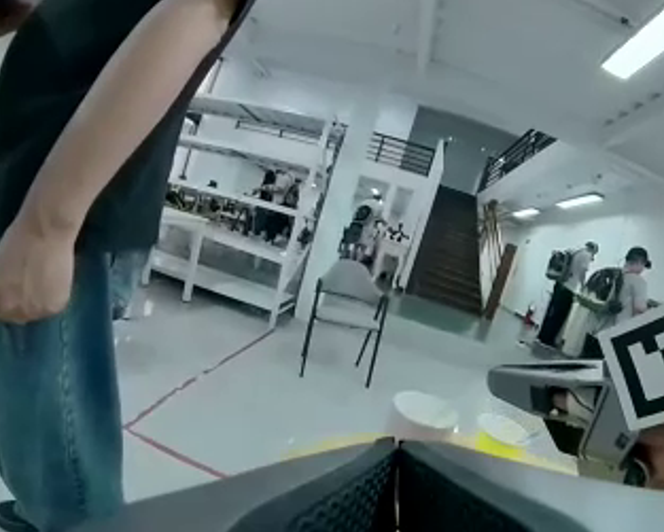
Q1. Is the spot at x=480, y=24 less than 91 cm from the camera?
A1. nope

